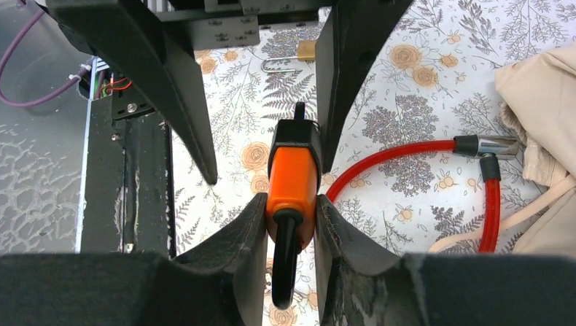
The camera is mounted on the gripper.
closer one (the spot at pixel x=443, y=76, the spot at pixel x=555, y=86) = The spot at pixel x=555, y=86
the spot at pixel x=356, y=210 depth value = 35.3 centimeters
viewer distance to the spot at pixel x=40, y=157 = 47.0 centimeters
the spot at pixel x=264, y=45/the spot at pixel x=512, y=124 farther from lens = The spot at pixel x=264, y=45
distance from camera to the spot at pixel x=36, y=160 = 47.0 centimeters
